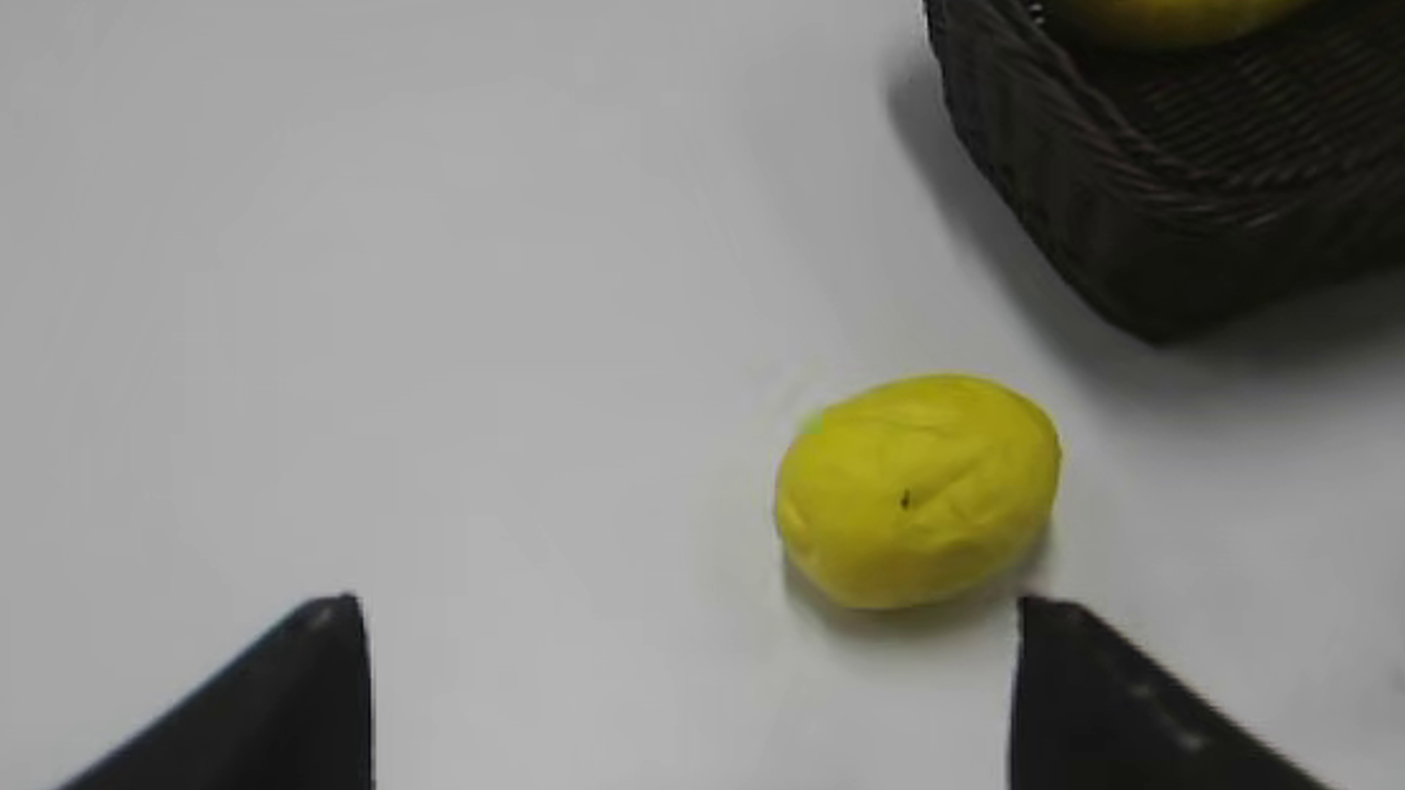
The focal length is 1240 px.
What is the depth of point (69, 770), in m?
0.36
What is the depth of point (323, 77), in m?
0.53
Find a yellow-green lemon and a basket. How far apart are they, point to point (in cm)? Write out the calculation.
Yellow-green lemon: at (918, 491), depth ≈ 33.2 cm
Basket: at (1119, 191), depth ≈ 34.7 cm
Offset in the image plane ≈ 10.0 cm
Depth offset = 34.7 − 33.2 = 1.5 cm
Total distance = √(offset in the image plane² + depth offset²) = √(10.0² + 1.5²) = 10.1 cm
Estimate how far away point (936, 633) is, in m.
0.37
